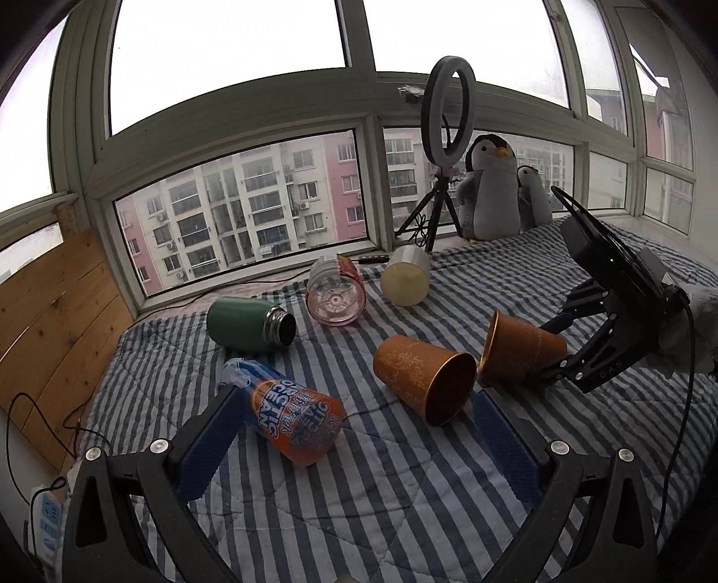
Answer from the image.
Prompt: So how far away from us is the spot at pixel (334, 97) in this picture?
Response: Around 46.8 cm

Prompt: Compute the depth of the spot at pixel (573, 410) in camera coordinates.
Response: Around 20.6 cm

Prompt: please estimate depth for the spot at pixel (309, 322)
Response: Around 41.3 cm

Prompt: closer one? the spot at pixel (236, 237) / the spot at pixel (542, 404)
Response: The spot at pixel (542, 404)

